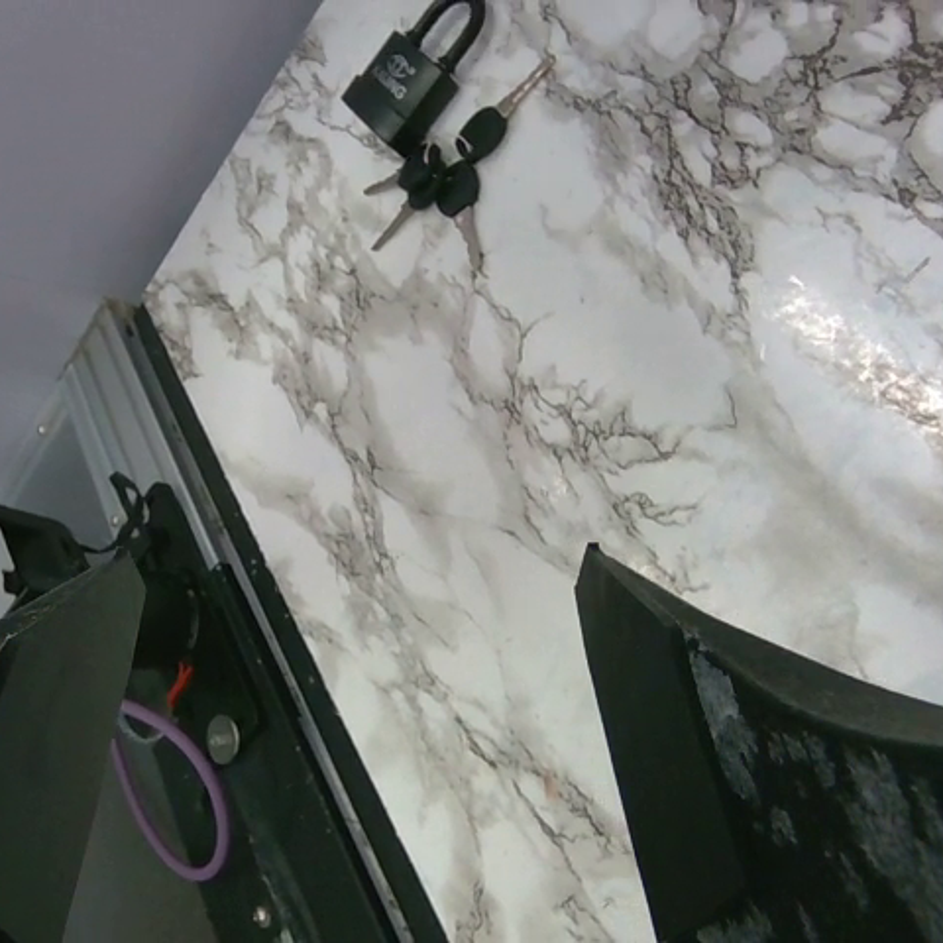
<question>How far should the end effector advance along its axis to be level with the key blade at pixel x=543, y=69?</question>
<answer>The key blade at pixel x=543, y=69 is 12.7 in ahead.</answer>
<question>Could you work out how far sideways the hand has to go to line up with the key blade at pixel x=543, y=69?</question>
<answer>I'd say 3.4 in right.</answer>
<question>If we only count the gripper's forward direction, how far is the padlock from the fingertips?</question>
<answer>Approx. 13.5 in.</answer>
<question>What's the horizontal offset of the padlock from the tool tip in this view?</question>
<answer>Roughly 0.7 in right.</answer>
